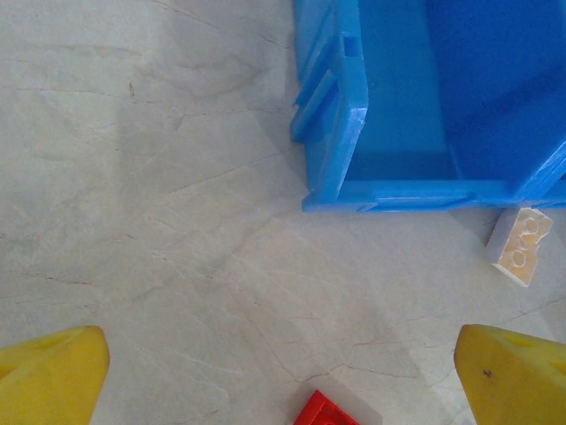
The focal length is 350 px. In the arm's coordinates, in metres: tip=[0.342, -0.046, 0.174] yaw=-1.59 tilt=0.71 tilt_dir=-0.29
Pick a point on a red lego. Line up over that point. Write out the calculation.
Red lego: at (319, 412)
Spot straight below the gripper: (230, 314)
Error right in the picture ≈ 0.059 m
Error up in the picture ≈ -0.063 m
Picture right, in the arm's axes = (cos(yaw), sin(yaw)) = (cos(-1.59), sin(-1.59)) = (-0.019, -1.000)
Picture up, in the arm's axes = (-sin(yaw), cos(yaw)) = (1.000, -0.019)
Move = error right × picture right + error up × picture up = 0.059 × (-0.019, -1.000) + (-0.063) × (1.000, -0.019) = (-0.064, -0.058) m
New position = tip + move = (0.342, -0.046) + (-0.064, -0.058) = (0.278, -0.104) m
Length of the move = √((-0.064)² + (-0.058)²) = 0.086 m
Lined up before moving (within 0.02 m)? 0.086 ≥ 0.02, so no
